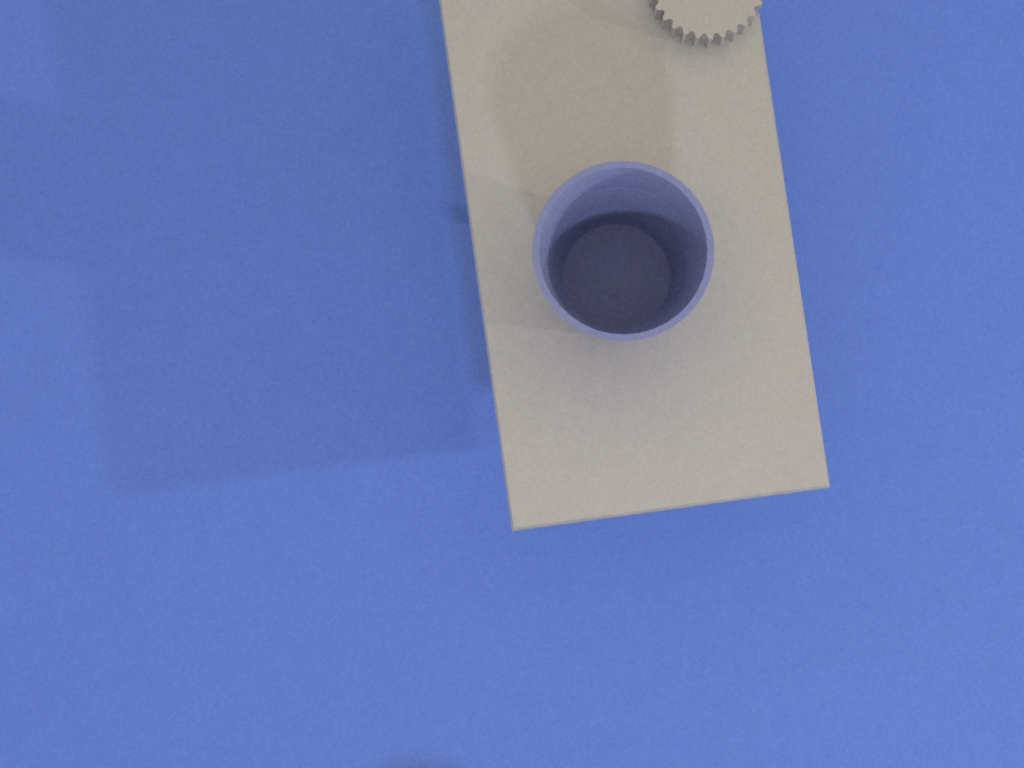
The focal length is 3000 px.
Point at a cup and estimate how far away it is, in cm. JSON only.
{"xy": [623, 251], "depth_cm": 135.5}
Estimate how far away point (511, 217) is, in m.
1.36
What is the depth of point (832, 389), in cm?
144.2
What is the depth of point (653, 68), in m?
1.37
